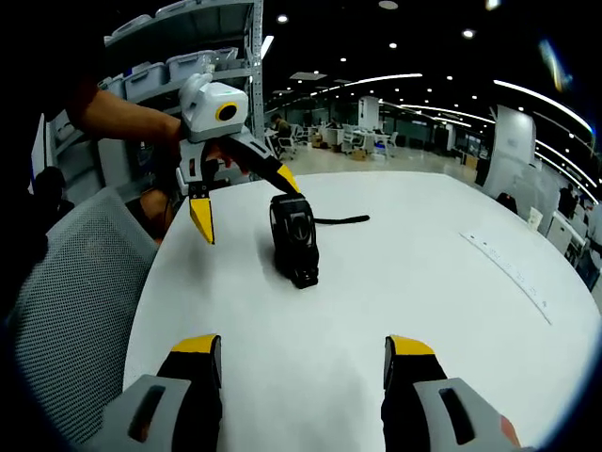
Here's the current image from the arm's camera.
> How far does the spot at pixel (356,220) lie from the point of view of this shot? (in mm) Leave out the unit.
354
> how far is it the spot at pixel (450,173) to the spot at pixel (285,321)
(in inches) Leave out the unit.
194.9
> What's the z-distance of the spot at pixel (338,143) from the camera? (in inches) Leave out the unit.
176.6
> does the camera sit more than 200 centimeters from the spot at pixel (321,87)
yep
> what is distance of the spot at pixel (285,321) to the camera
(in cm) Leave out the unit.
18.6
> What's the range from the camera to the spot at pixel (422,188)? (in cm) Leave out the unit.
56.0
